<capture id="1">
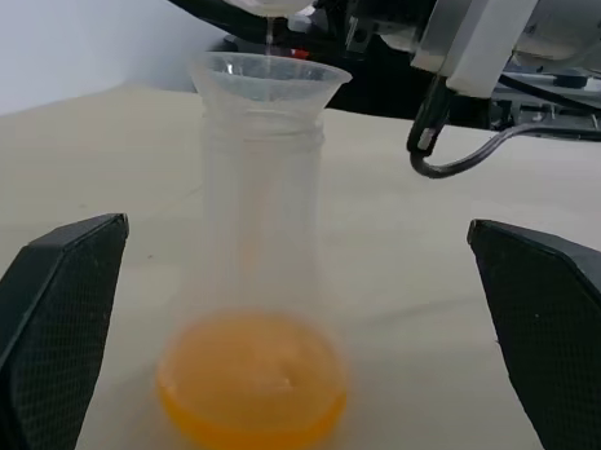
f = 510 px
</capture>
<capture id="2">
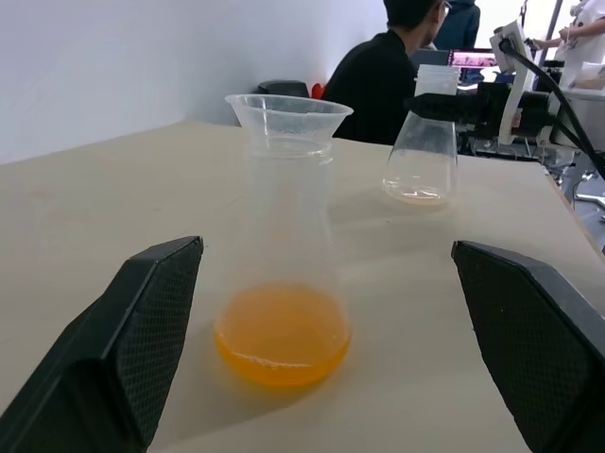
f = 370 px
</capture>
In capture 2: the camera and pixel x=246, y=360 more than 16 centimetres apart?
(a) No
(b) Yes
b
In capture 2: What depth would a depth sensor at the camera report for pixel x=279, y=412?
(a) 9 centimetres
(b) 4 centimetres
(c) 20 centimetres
c
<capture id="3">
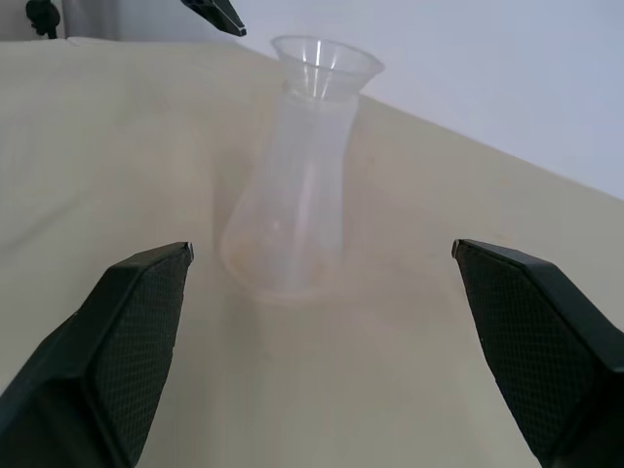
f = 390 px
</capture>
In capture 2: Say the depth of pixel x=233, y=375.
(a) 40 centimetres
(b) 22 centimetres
b
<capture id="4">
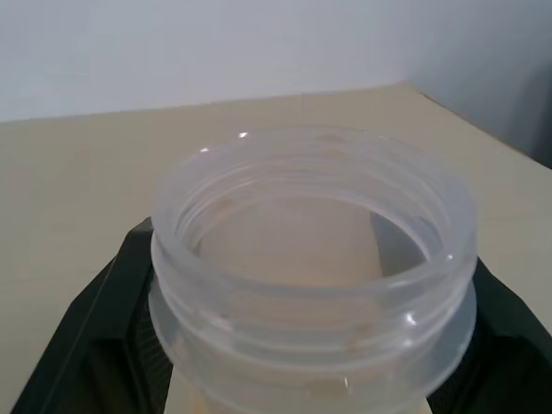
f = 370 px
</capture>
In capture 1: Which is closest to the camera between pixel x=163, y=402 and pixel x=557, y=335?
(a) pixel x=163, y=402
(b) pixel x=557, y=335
b
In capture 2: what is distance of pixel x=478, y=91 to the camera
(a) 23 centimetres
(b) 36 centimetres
b
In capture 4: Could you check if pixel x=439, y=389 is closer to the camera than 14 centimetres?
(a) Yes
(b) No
a
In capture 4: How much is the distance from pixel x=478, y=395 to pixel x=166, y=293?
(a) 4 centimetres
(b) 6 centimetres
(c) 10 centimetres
b
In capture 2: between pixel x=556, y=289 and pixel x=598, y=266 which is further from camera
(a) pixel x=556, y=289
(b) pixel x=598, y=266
b
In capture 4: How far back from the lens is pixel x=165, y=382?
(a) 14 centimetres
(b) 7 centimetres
b
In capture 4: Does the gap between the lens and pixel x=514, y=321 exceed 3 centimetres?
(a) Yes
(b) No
a
